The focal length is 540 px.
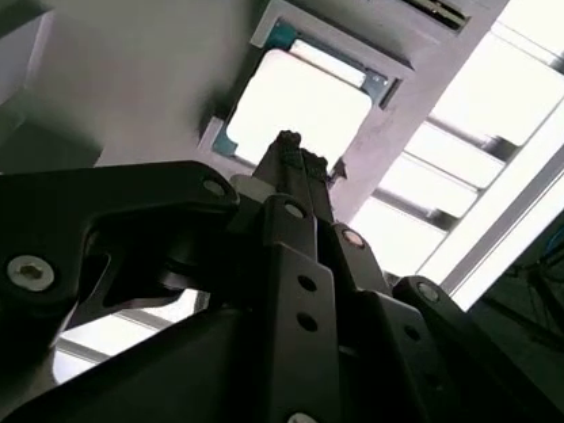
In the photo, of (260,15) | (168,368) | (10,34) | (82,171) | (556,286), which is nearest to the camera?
(168,368)

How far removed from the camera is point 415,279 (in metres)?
0.123

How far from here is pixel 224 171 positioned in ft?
0.734

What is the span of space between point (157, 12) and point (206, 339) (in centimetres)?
14.6

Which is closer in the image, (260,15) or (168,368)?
(168,368)

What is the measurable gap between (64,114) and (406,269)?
0.168 meters

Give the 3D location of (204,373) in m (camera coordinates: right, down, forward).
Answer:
(-0.011, 0.022, 0.073)

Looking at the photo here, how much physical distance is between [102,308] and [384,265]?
0.179 meters

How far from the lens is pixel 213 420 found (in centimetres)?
6.7

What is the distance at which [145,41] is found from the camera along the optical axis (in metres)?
0.194

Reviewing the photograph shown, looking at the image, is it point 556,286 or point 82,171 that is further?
point 556,286

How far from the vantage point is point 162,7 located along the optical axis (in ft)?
0.617

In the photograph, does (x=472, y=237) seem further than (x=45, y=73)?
Yes

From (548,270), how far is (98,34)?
125.8 centimetres

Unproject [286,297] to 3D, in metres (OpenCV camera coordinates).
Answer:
(0.001, 0.014, 0.086)

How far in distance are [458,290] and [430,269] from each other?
0.020m

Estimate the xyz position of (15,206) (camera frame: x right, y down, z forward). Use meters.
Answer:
(-0.041, -0.001, 0.080)

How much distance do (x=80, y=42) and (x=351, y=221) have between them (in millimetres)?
135

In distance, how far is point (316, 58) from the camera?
0.610ft

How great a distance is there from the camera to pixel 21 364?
70 mm

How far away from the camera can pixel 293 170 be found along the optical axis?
14.9 cm

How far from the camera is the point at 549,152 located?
22.8cm

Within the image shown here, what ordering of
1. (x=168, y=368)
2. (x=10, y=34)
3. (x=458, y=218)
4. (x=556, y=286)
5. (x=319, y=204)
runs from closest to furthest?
(x=168, y=368)
(x=319, y=204)
(x=10, y=34)
(x=458, y=218)
(x=556, y=286)
